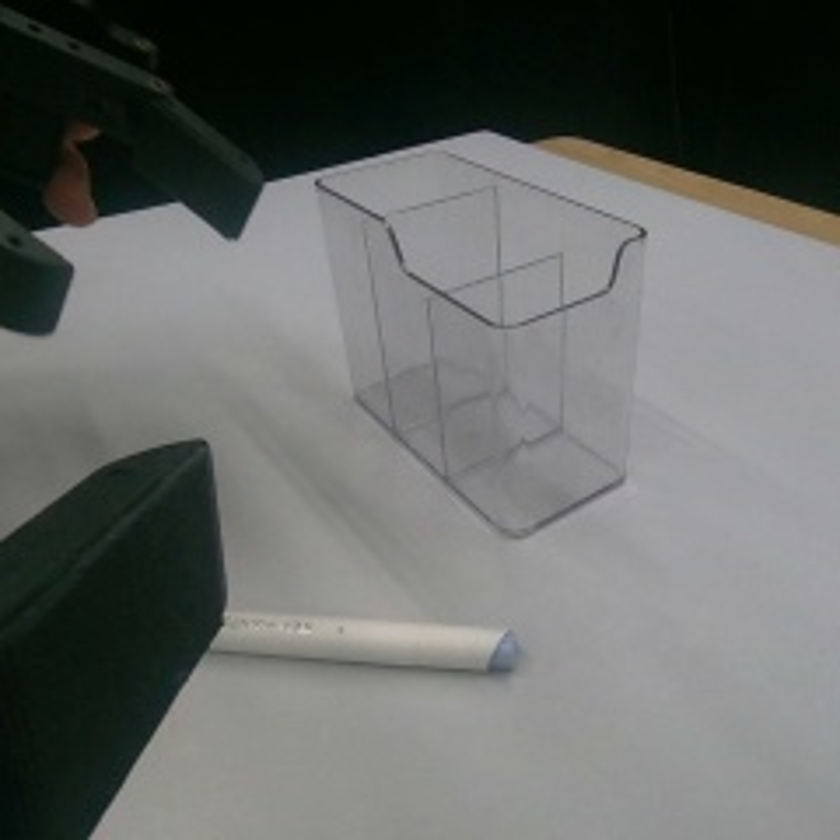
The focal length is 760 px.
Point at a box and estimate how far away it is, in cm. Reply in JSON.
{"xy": [488, 330], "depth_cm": 22.7}
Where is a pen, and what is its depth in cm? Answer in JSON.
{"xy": [369, 642], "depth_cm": 22.6}
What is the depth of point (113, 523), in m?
0.067
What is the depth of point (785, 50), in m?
1.807
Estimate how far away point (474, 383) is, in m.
0.248
